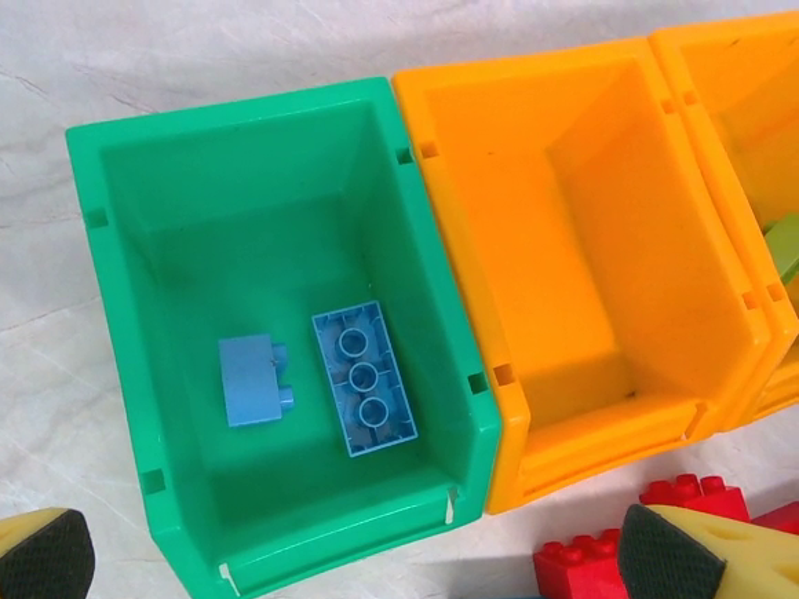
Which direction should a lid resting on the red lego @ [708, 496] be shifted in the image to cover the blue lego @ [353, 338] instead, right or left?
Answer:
left
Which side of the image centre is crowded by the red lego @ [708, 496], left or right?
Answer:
right
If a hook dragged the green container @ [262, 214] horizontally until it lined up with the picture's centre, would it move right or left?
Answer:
right
